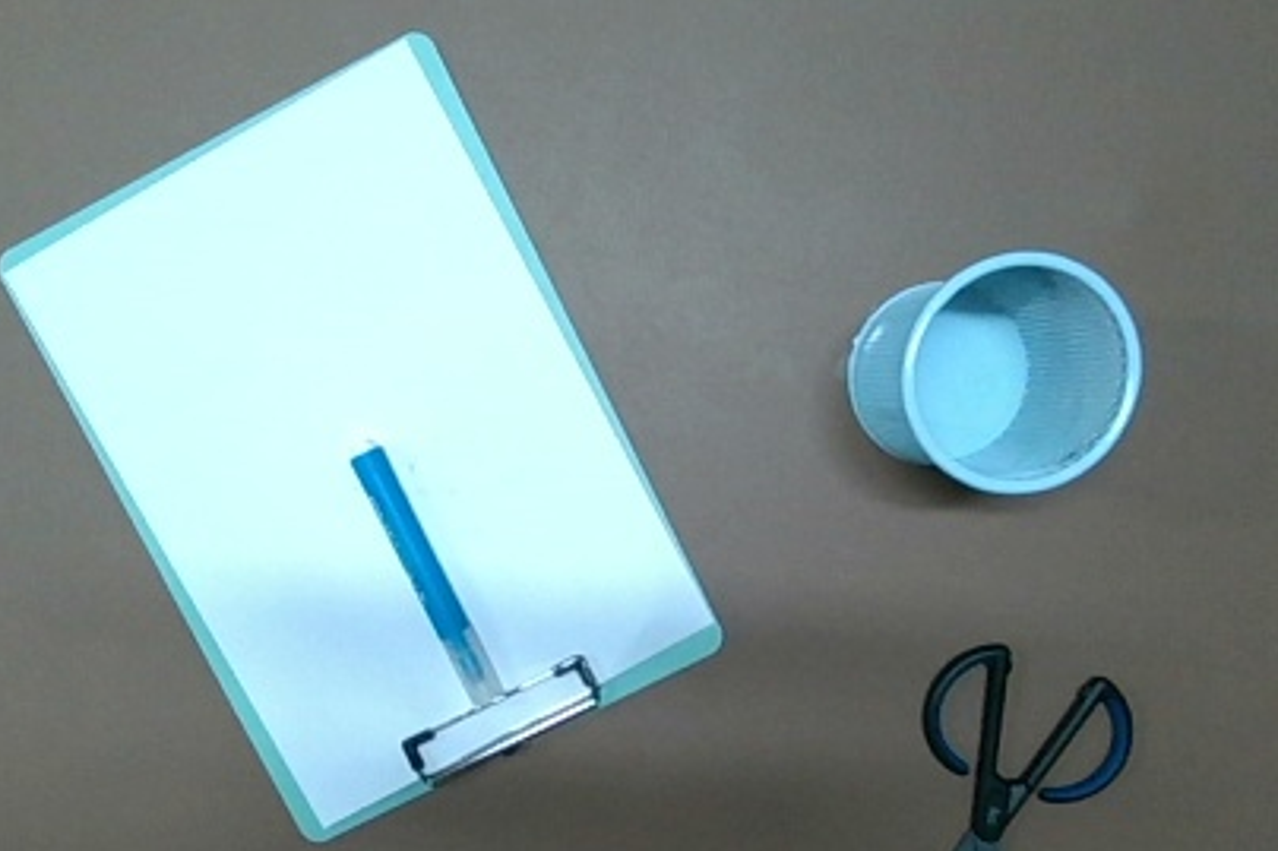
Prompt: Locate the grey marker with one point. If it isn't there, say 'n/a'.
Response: n/a

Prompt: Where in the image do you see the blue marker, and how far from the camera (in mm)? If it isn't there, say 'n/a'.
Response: (406, 558), 555 millimeters

